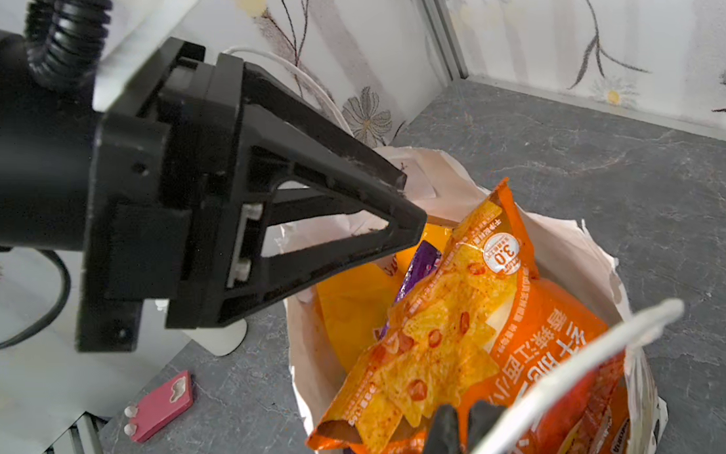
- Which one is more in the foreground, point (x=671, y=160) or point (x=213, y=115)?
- point (x=213, y=115)
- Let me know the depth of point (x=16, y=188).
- around 13.9 cm
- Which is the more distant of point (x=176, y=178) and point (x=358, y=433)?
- point (x=358, y=433)
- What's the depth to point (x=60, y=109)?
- around 13.9 cm
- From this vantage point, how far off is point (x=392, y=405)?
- around 18.9 cm
